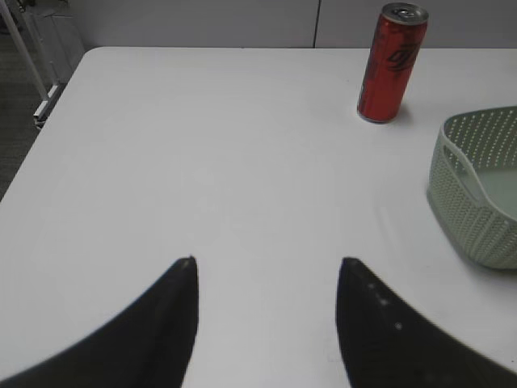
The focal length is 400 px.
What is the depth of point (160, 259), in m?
0.424
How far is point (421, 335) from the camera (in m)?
0.077
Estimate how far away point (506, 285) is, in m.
0.388
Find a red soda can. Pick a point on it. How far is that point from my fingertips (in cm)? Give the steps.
Where the fingertips would meet: pixel (266, 285), depth: about 12.0 cm
Red soda can: pixel (391, 63), depth: about 50.9 cm
Forward = object depth - fingertip depth = 50.9 - 12.0 = 38.9 cm
Right of the fingertips: about 16.7 cm
Down from the fingertips: about -18.1 cm
Distance = sqrt(forward^2 + right^2 + down^2) = sqrt(38.9^2 + 16.7^2 + (-18.1)^2) = 46.0 cm
